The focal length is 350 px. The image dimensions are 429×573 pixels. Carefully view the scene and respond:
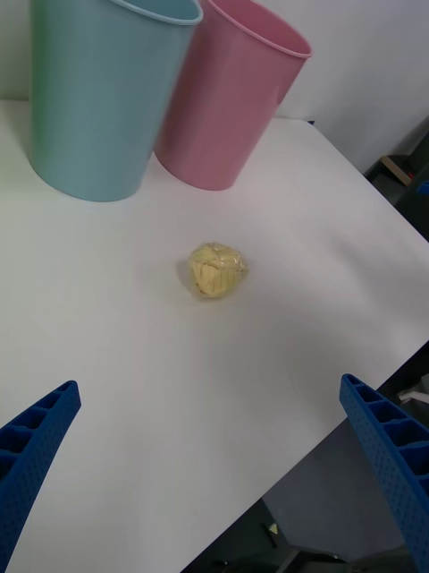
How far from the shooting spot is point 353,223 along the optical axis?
0.71m

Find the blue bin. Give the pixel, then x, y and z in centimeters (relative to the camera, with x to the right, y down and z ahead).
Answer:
(102,90), at (-10.7, -19.1, 33.8)

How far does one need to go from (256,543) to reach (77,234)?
0.91 meters

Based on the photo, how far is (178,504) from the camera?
0.946 ft

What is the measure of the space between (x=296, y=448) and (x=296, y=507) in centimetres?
105.6

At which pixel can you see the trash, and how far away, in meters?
(215, 270), 0.394 meters

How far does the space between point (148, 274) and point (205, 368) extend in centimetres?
12.9

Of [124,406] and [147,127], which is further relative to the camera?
[147,127]

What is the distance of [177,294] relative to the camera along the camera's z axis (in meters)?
0.42

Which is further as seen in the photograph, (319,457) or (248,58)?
(319,457)

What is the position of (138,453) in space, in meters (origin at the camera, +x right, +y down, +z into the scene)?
(-0.063, 0.141, 0.298)

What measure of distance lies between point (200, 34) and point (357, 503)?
60.65 inches

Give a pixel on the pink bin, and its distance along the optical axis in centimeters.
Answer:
[229, 97], 44.8 centimeters

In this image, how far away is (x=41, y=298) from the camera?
34.4cm

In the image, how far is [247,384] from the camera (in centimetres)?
38.2

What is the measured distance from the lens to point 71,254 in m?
0.39

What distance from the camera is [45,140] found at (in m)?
0.40

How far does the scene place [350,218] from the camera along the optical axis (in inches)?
28.20

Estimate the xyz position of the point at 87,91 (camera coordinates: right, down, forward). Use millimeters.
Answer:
(-123, -191, 339)

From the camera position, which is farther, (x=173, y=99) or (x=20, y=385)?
(x=173, y=99)
